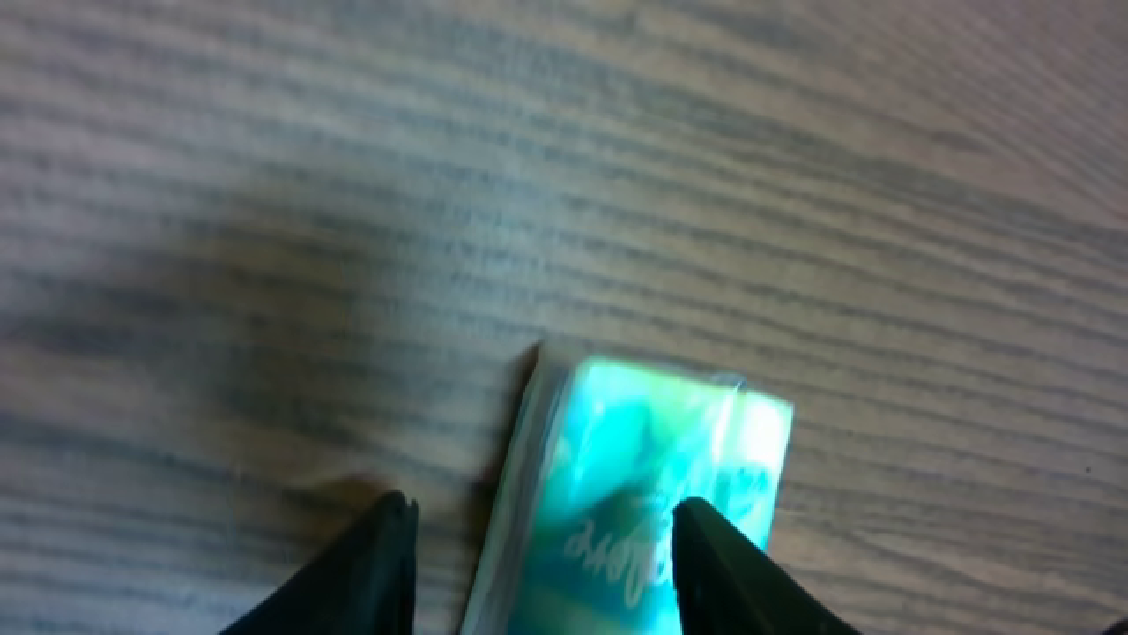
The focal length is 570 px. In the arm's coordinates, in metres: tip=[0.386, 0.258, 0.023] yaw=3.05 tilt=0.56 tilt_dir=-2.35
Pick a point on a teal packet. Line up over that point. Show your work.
Teal packet: pixel (640, 434)
Where the gripper would land: (549, 517)
Error right in the picture ≈ 0.015 m
Error up in the picture ≈ 0.014 m
Picture right, in the arm's axes = (cos(yaw), sin(yaw)) = (cos(3.05), sin(3.05)) = (-0.996, 0.091)
Picture up, in the arm's axes = (-sin(yaw), cos(yaw)) = (-0.091, -0.996)
Move = error right · picture right + error up · picture up = 0.015 · (-0.996, 0.091) + 0.014 · (-0.091, -0.996) = (-0.016, -0.013) m
Goal = tip + move = (0.386, 0.258) + (-0.016, -0.013) = (0.370, 0.245) m
Length of the move = √((-0.016)² + (-0.013)²) = 0.021 m
Lined up to begin with (within 0.02 m)? 0.021 ≥ 0.02, so no
